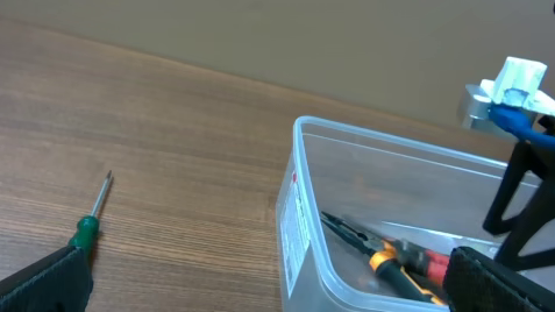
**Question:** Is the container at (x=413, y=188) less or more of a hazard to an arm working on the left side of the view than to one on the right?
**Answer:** less

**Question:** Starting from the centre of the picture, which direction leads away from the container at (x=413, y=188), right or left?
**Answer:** left

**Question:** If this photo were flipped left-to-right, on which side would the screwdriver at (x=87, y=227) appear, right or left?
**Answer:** right

